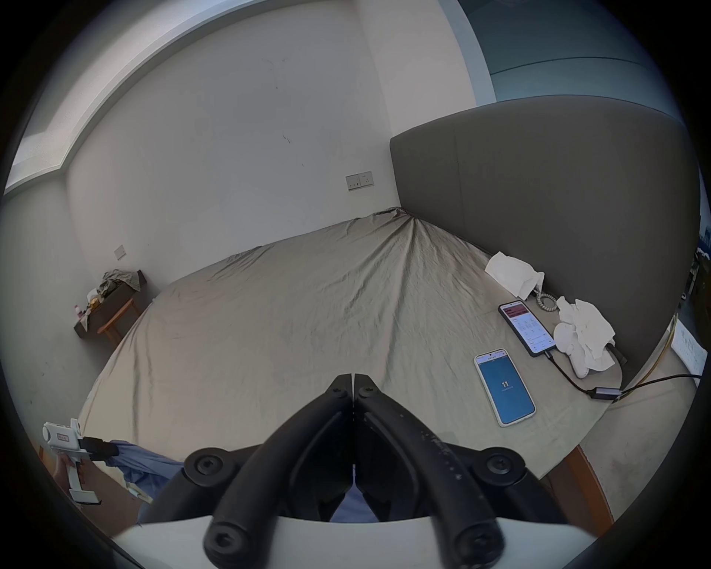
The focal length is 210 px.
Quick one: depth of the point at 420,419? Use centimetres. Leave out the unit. 28.5
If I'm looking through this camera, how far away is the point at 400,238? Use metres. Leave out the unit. 0.932
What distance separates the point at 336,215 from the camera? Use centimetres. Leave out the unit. 137.3
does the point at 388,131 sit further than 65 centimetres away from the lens Yes
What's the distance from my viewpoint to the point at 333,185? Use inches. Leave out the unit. 50.2
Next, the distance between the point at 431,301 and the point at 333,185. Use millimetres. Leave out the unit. 1079
